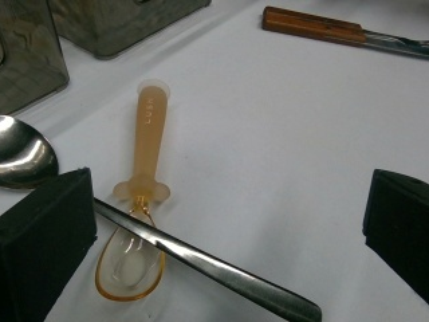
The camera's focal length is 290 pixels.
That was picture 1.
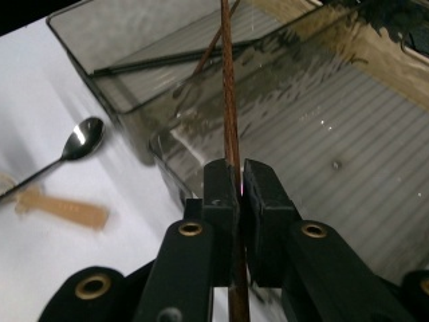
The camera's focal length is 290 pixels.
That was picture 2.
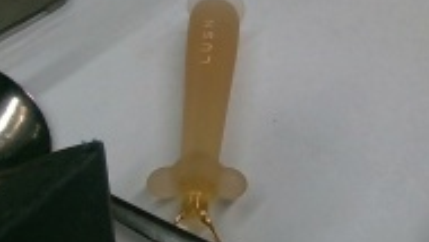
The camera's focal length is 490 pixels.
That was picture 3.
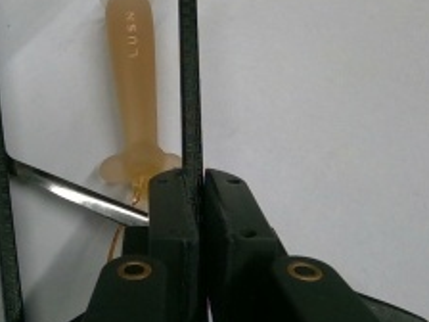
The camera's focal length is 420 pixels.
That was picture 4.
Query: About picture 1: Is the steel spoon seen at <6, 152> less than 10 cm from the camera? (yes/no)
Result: no
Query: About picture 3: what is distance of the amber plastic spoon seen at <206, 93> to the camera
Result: about 15.6 cm
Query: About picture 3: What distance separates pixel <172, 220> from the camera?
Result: about 14.4 cm
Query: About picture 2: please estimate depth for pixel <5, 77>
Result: about 33.9 cm
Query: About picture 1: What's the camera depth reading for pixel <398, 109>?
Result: about 23.0 cm
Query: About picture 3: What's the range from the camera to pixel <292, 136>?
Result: about 15.9 cm
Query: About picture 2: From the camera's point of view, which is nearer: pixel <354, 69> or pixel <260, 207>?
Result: pixel <260, 207>
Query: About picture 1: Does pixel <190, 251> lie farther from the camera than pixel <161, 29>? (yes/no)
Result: no
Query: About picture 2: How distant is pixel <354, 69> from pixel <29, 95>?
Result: about 36.1 cm
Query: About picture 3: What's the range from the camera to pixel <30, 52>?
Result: about 18.8 cm
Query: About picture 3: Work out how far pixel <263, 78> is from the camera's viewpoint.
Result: about 17.6 cm
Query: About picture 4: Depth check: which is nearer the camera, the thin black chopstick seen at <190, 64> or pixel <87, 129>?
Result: the thin black chopstick seen at <190, 64>
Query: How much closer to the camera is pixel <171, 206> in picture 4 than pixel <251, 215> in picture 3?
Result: 5.3 cm
